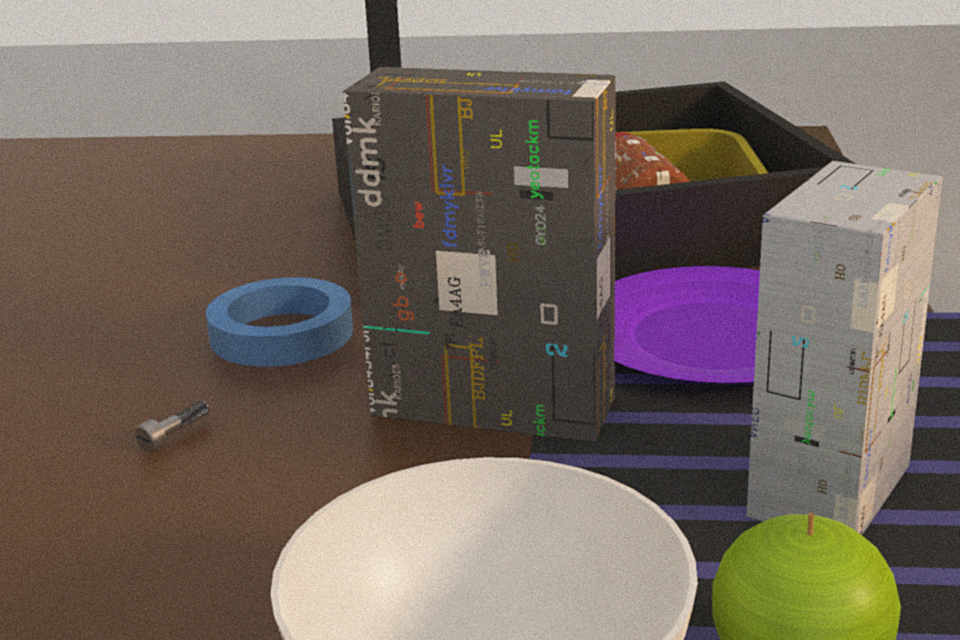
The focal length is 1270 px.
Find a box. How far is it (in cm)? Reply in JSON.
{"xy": [486, 246], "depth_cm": 76.2}
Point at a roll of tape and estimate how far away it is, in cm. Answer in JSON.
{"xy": [279, 339], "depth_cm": 90.5}
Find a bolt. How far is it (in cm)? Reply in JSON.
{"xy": [158, 432], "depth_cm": 80.2}
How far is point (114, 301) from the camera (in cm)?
103.2
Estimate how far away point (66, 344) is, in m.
0.961
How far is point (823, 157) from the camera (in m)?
1.067
